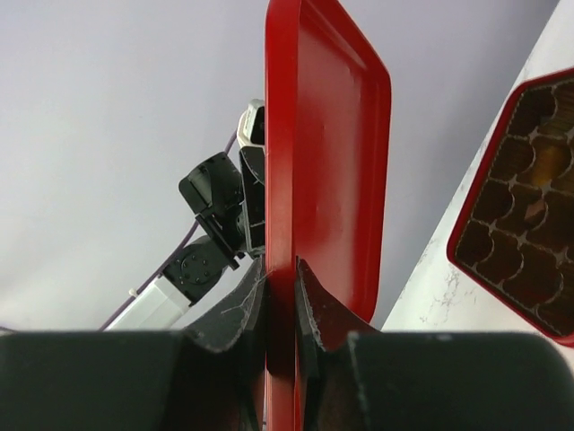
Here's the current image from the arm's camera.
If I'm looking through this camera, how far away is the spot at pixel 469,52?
490mm.
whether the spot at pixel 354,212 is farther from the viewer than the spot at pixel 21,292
No.
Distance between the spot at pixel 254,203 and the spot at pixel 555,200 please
239mm.
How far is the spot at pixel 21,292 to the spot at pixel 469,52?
997mm.
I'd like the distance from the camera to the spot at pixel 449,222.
501mm.
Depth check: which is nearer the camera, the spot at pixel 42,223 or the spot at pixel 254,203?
The spot at pixel 254,203.
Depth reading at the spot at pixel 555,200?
262mm.
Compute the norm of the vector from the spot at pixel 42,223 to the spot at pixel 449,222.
752mm.
